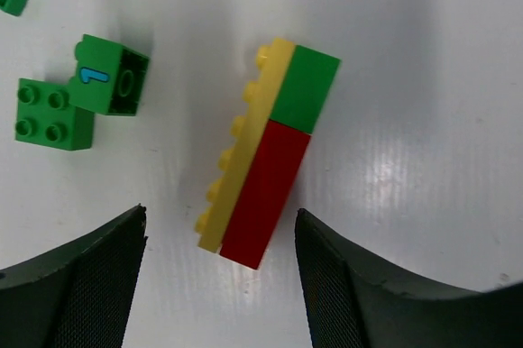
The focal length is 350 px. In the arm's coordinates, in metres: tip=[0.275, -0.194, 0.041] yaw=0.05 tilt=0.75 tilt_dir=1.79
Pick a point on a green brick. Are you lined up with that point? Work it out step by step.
Green brick: at (49, 122)
Going straight down, the gripper lands at: (221, 212)
Gap right in the image ~ -0.088 m
Gap up in the image ~ 0.038 m
Image right, in the arm's axes = (cos(yaw), sin(yaw)) = (cos(0.05), sin(0.05)) = (0.999, 0.050)
Image up, in the arm's axes = (-sin(yaw), cos(yaw)) = (-0.050, 0.999)
Move = gap right * image right + gap up * image up = -0.088 * (0.999, 0.050) + 0.038 * (-0.050, 0.999) = (-0.090, 0.034) m
New position = tip + move = (0.275, -0.194) + (-0.090, 0.034) = (0.185, -0.160) m
Length of the move = sqrt((-0.090)**2 + 0.034**2) = 0.096 m
Lined up (within 0.02 m)? 0.096 >= 0.02, so no
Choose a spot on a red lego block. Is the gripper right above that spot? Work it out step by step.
Red lego block: at (271, 176)
Going straight down, the gripper lands at: (221, 212)
Gap right in the image ~ 0.022 m
Gap up in the image ~ 0.016 m
Image right, in the arm's axes = (cos(yaw), sin(yaw)) = (cos(0.05), sin(0.05)) = (0.999, 0.050)
Image up, in the arm's axes = (-sin(yaw), cos(yaw)) = (-0.050, 0.999)
Move = gap right * image right + gap up * image up = 0.022 * (0.999, 0.050) + 0.016 * (-0.050, 0.999) = (0.021, 0.017) m
New position = tip + move = (0.275, -0.194) + (0.021, 0.017) = (0.296, -0.177) m
Length of the move = sqrt(0.021**2 + 0.017**2) = 0.027 m
Lined up (within 0.02 m)? 0.027 >= 0.02, so no
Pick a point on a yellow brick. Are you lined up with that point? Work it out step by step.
Yellow brick: at (273, 59)
Going straight down, the gripper lands at: (221, 212)
Gap right in the image ~ 0.021 m
Gap up in the image ~ 0.064 m
Image right, in the arm's axes = (cos(yaw), sin(yaw)) = (cos(0.05), sin(0.05)) = (0.999, 0.050)
Image up, in the arm's axes = (-sin(yaw), cos(yaw)) = (-0.050, 0.999)
Move = gap right * image right + gap up * image up = 0.021 * (0.999, 0.050) + 0.064 * (-0.050, 0.999) = (0.018, 0.065) m
New position = tip + move = (0.275, -0.194) + (0.018, 0.065) = (0.293, -0.129) m
Length of the move = sqrt(0.018**2 + 0.065**2) = 0.067 m
Lined up (within 0.02 m)? 0.067 >= 0.02, so no
